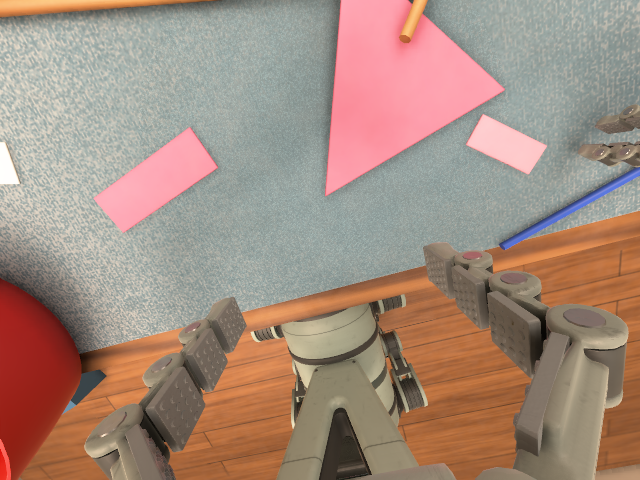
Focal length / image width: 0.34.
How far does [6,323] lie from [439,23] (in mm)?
689

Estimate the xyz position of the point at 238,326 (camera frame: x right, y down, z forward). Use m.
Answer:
(-0.049, 0.052, 0.145)

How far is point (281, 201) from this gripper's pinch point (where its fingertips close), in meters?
0.223

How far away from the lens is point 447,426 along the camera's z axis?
4.820 feet

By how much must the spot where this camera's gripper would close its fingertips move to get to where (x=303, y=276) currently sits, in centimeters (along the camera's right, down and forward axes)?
(-3.2, 2.8, 23.1)

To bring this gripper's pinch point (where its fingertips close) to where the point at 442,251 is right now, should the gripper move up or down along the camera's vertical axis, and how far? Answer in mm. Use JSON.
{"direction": "up", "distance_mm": 23}

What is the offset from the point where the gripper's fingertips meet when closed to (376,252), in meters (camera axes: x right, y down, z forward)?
(0.080, -0.010, 0.219)

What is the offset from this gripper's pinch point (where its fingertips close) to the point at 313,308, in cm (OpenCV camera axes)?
(-1.7, 8.8, 26.5)

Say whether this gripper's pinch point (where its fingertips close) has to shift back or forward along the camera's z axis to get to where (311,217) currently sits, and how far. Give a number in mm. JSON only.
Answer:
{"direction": "forward", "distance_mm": 204}

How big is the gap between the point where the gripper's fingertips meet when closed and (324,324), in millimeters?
473

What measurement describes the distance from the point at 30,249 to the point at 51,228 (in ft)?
0.180

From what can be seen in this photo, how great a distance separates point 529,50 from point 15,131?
0.664m

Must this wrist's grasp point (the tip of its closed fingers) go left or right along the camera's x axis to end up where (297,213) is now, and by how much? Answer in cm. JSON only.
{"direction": "left", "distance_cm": 3.9}

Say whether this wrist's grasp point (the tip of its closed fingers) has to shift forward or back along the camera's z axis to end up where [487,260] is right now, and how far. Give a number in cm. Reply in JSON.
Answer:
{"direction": "back", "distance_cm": 4.2}

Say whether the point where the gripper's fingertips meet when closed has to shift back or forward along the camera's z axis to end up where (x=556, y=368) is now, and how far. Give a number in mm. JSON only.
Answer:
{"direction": "back", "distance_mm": 91}

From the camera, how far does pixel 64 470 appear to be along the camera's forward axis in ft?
5.315

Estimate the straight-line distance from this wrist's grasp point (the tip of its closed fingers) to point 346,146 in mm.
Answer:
226

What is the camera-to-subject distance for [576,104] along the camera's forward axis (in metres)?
0.305

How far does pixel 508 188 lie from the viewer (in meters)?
0.336

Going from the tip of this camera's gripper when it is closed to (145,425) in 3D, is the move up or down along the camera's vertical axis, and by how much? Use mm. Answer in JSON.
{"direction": "down", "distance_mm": 33}
